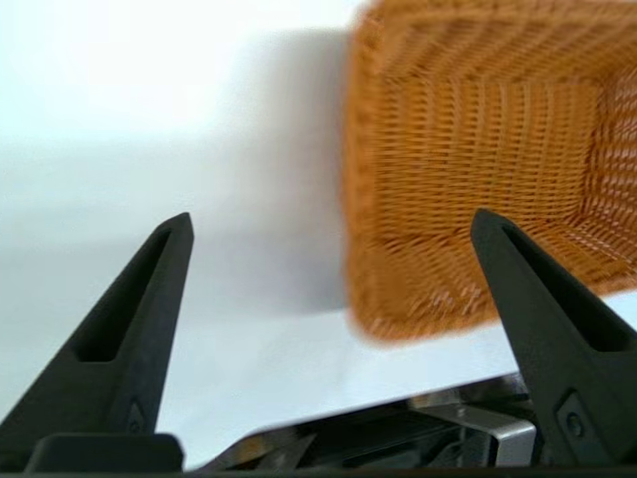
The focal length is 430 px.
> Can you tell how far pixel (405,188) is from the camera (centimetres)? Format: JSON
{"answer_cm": 32.5}
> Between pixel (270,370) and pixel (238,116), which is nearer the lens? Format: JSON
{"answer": "pixel (238,116)"}
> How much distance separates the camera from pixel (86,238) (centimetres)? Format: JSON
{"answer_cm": 27.1}
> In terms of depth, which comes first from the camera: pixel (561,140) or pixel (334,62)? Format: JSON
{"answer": "pixel (334,62)"}
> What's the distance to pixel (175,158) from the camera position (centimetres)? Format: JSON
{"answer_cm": 27.6}
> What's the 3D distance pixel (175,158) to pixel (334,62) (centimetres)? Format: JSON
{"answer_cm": 12.6}
